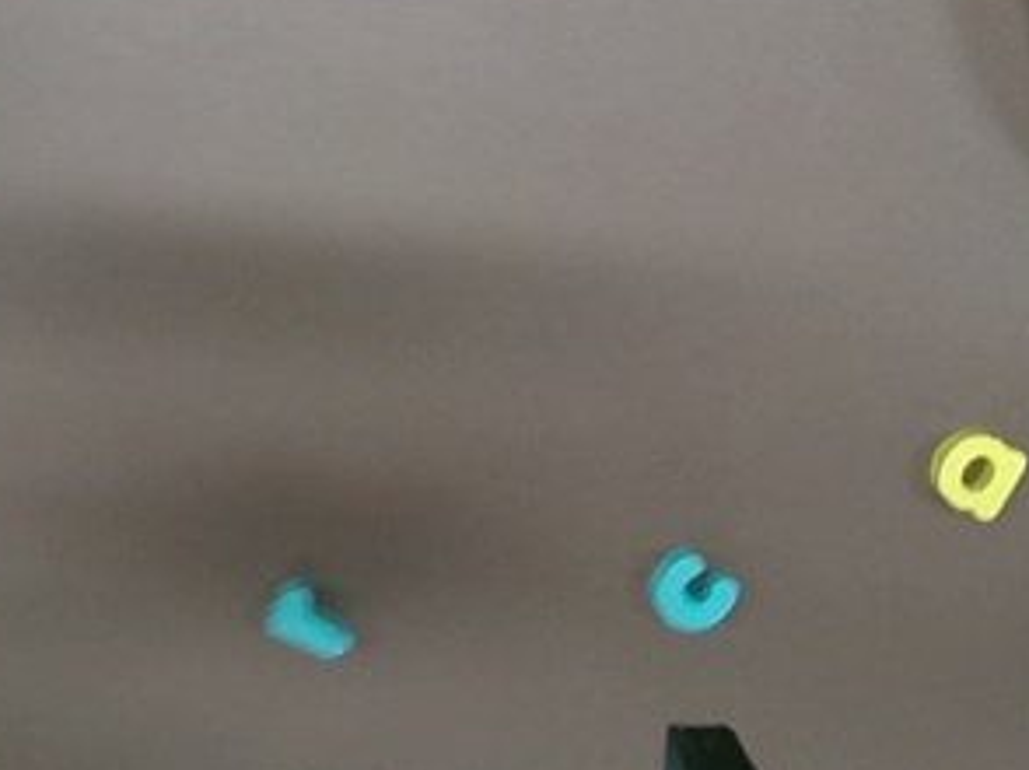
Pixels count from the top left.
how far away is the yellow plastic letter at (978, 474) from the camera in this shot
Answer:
423mm
